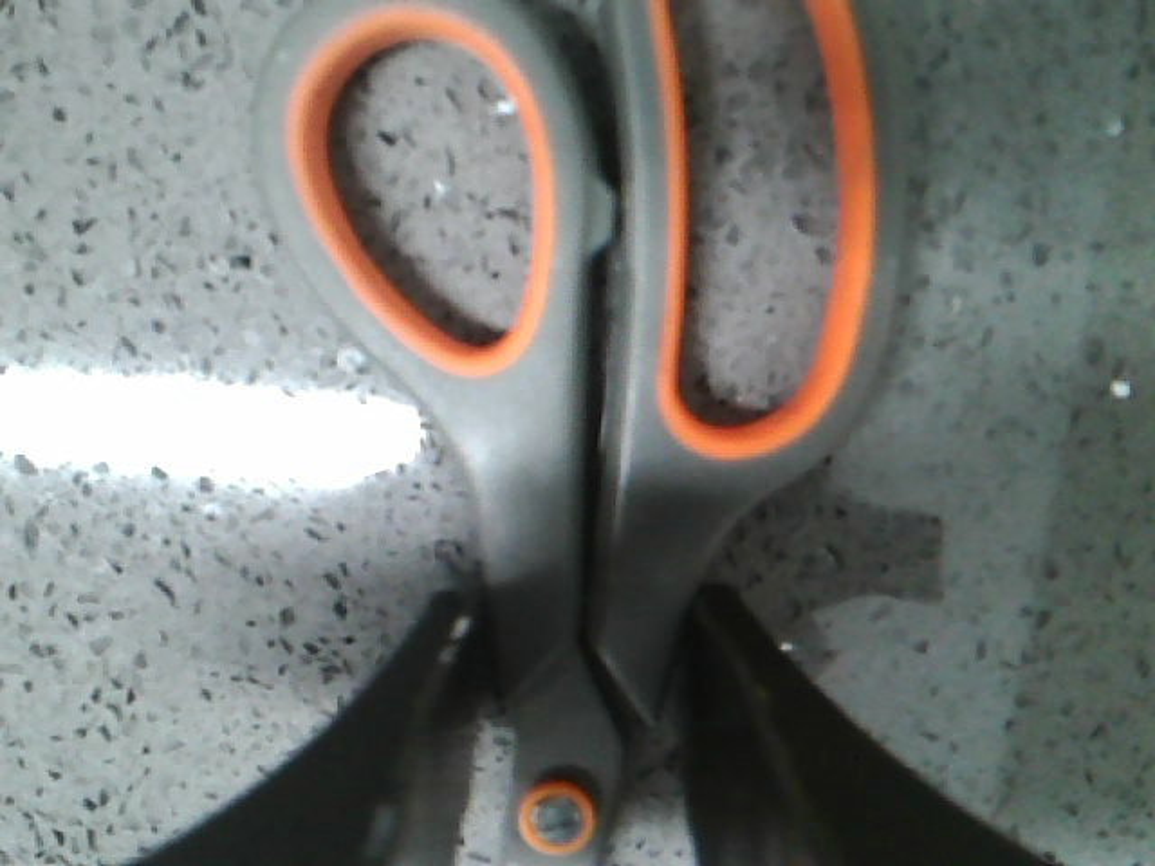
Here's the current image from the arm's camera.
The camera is 121 millimetres above the floor.
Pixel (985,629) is 0 millimetres above the floor.
